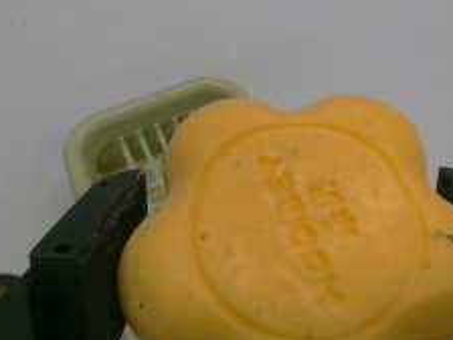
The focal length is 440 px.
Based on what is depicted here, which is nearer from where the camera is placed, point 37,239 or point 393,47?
point 37,239

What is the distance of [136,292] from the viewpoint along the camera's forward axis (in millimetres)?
68

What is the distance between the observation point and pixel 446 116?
0.232m

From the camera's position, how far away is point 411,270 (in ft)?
0.209

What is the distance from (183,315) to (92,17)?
0.251 metres

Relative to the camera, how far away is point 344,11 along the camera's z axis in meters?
0.273

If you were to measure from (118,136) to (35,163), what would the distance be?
2.05 inches

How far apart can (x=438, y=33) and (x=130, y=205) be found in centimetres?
24.7

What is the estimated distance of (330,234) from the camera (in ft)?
0.215

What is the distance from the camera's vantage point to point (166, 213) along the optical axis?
0.236ft

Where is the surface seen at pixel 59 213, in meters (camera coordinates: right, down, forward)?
(-0.078, 0.020, 0.208)

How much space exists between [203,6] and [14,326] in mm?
250

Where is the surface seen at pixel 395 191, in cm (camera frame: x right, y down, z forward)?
(2.7, 0.3, 6.9)

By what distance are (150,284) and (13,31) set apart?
0.254 meters

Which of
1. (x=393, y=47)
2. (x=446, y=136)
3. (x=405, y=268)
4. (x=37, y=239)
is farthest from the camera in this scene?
(x=393, y=47)

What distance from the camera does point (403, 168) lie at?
0.237 feet

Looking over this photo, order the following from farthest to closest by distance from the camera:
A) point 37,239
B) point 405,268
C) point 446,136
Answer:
1. point 446,136
2. point 37,239
3. point 405,268

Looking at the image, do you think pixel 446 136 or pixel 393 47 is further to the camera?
pixel 393 47

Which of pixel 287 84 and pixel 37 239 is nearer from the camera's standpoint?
pixel 37 239

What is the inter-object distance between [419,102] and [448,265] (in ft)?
0.632

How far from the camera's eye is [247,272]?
64 mm

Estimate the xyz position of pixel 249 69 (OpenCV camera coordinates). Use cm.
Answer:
(1.4, -5.7, 25.0)

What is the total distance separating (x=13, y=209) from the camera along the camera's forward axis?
8.24 inches
